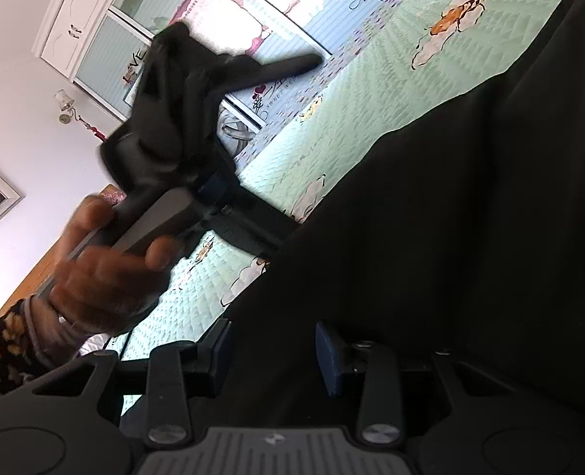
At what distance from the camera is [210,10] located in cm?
211.1

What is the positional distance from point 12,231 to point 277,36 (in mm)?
2062

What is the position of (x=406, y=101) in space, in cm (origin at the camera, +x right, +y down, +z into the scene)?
(9.7, -11.5, 28.3)

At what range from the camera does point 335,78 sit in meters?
0.758

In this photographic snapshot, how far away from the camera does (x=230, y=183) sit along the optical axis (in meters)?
0.217

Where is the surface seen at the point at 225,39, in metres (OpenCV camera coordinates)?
(-0.454, -1.373, 2.231)

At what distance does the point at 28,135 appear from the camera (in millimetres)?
1985

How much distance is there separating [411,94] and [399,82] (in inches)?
2.68

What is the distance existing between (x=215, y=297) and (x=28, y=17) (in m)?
3.123

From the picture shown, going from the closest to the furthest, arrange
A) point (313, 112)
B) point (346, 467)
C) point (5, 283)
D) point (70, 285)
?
1. point (346, 467)
2. point (70, 285)
3. point (313, 112)
4. point (5, 283)

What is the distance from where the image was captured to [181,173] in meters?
0.205

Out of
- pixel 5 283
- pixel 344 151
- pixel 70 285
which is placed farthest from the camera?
pixel 5 283

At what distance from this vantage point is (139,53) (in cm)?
234.8

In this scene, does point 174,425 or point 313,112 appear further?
point 313,112

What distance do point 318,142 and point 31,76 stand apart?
9.947 ft

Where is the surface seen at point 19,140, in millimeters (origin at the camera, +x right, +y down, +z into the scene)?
(-1856, -675, 1910)

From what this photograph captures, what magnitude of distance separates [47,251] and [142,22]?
1781 millimetres

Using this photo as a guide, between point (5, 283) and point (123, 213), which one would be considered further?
point (5, 283)

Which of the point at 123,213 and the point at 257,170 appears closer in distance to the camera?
the point at 123,213

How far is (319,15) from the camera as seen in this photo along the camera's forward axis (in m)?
2.053

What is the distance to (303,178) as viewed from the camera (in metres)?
0.391

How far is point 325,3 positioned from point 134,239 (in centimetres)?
237.1

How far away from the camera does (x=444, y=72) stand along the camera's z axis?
254mm
